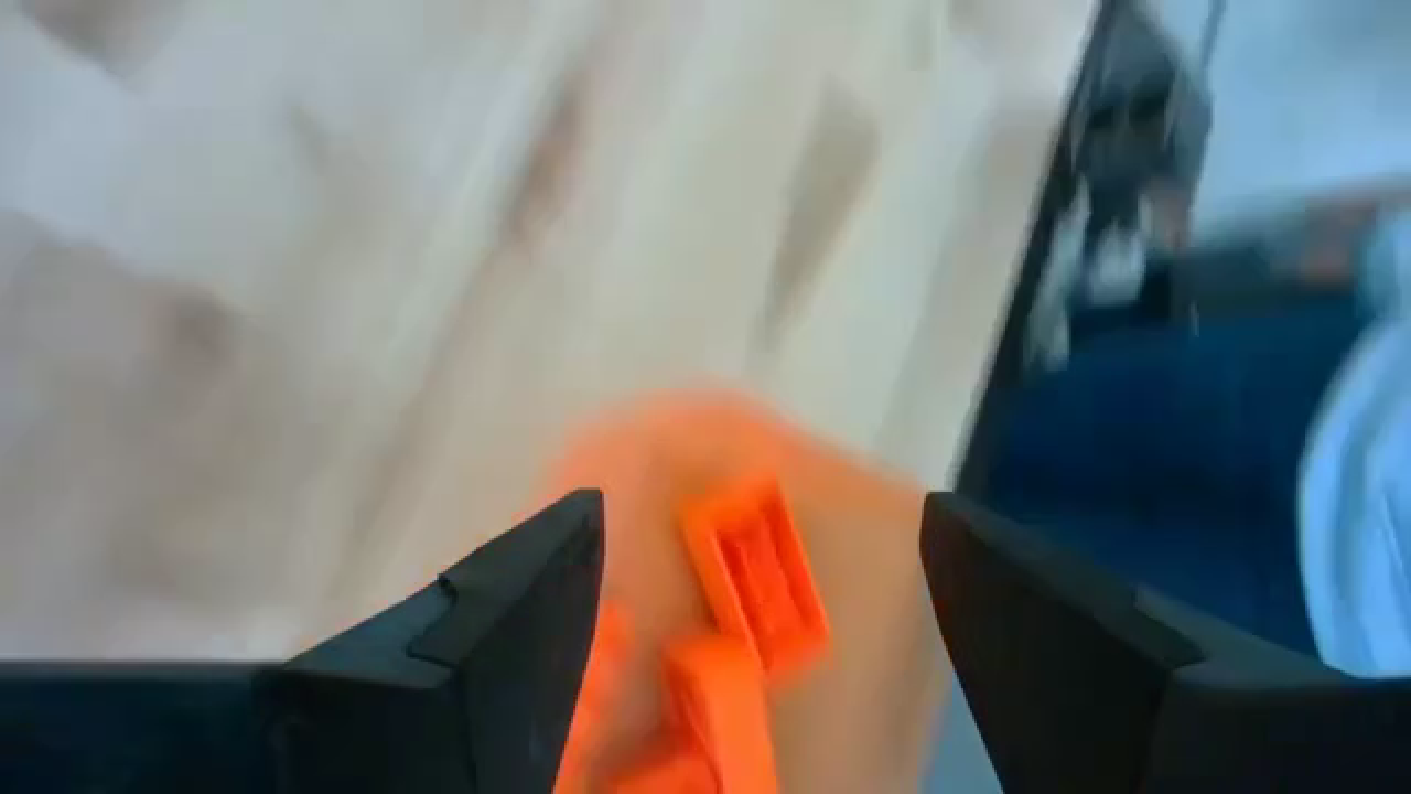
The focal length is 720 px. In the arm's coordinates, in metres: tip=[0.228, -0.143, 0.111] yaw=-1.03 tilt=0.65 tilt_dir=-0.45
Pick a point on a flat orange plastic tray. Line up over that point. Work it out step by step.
Flat orange plastic tray: pixel (728, 576)
Where the gripper would land: (518, 462)
Offset right in the picture ≈ 0.062 m
Offset up in the picture ≈ -0.038 m
Picture right, in the arm's axes = (cos(yaw), sin(yaw)) = (cos(-1.03), sin(-1.03)) = (0.515, -0.857)
Picture up, in the arm's axes = (-sin(yaw), cos(yaw)) = (0.857, 0.515)
Move = offset right × picture right + offset up × picture up = 0.062 × (0.515, -0.857) + (-0.038) × (0.857, 0.515) = (-0.001, -0.073) m
Target = tip + move = (0.228, -0.143) + (-0.001, -0.073) = (0.227, -0.216) m
Length of the move = √((-0.001)² + (-0.073)²) = 0.073 m
Lined up before the move (within 0.02 m)? 0.073 ≥ 0.02, so no
